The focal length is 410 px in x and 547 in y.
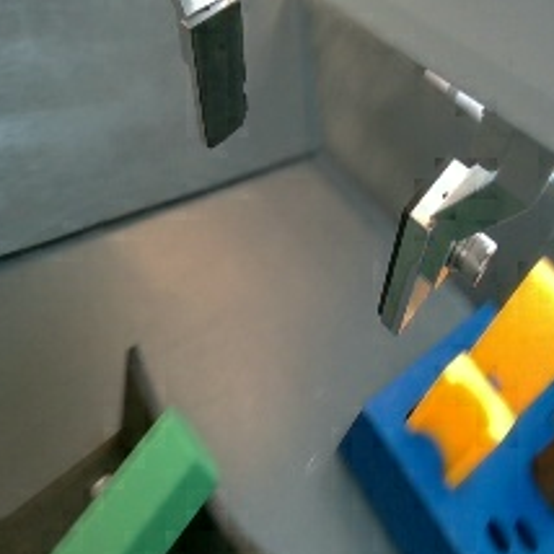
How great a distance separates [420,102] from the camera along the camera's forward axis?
525 millimetres

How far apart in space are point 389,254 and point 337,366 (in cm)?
18.5

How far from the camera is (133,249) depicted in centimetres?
38.1

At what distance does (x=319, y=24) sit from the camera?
0.59 metres

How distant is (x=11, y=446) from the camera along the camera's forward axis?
0.25m

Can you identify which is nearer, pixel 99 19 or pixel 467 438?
pixel 467 438

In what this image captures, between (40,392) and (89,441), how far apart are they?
44mm

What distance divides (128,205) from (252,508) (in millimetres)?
244

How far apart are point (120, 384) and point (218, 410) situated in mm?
75

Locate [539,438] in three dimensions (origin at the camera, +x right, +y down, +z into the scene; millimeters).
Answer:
(231, 107, 348)

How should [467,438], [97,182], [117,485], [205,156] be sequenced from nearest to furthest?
[117,485]
[467,438]
[97,182]
[205,156]

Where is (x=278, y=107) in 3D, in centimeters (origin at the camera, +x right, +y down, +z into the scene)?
(0.2, -17.4, 55.2)

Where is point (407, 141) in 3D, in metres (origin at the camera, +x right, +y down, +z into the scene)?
(0.176, -0.137, 0.541)

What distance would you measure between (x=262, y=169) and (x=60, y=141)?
245 mm

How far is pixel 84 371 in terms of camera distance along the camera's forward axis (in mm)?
298

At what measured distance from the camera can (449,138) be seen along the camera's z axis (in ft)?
1.67

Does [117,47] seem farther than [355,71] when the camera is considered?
No

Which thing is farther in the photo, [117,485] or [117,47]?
[117,47]

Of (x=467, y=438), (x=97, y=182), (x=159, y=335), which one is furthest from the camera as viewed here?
(x=97, y=182)

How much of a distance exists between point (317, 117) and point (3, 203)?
423 mm

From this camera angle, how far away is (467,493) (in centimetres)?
28.8

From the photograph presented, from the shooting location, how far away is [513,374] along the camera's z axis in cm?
31.8

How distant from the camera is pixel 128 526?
0.601 ft
